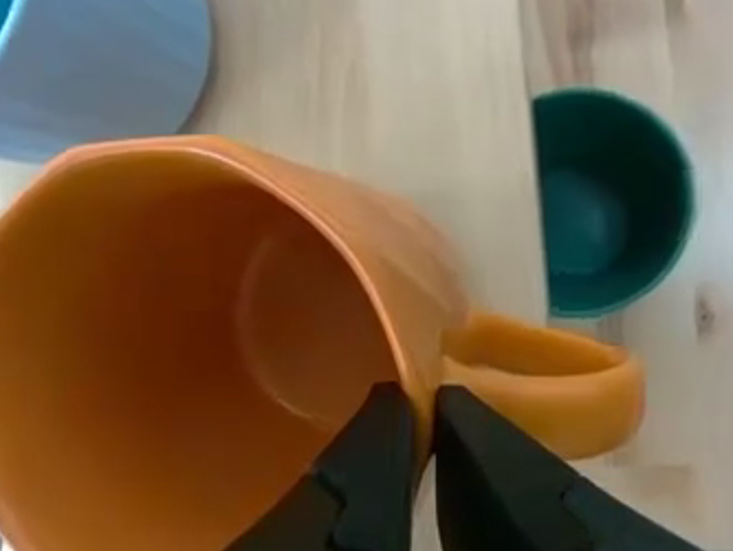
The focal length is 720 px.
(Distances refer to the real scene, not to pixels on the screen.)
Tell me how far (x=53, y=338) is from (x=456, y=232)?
0.12 metres

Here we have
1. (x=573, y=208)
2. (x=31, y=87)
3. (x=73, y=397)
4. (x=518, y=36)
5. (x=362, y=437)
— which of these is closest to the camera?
(x=362, y=437)

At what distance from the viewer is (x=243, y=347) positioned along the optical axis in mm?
173

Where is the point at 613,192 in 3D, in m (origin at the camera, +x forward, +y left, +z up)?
(0.338, -0.116, 0.039)

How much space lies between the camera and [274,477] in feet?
0.52

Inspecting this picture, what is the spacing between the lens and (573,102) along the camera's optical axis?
0.833 feet

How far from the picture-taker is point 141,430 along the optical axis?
0.15 m

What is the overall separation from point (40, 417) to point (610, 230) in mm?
277

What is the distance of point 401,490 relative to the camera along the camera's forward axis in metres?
0.07

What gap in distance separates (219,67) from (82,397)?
5.45 inches

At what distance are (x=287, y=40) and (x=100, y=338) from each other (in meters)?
0.13

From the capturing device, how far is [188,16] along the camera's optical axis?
21.5 cm

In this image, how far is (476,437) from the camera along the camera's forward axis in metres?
0.09

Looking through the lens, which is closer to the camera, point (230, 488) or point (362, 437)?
point (362, 437)

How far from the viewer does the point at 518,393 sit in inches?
4.52

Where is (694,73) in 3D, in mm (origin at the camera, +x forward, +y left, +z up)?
(333, -151, 93)

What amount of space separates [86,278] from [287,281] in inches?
1.84

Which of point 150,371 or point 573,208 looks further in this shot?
point 573,208

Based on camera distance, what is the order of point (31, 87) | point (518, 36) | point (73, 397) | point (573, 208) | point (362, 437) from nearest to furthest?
point (362, 437) < point (73, 397) < point (31, 87) < point (518, 36) < point (573, 208)

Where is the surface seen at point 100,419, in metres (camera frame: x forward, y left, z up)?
(0.144, 0.055, -0.030)

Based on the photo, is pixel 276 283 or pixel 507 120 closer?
pixel 276 283

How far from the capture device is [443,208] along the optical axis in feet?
0.72

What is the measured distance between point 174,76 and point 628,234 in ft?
0.72
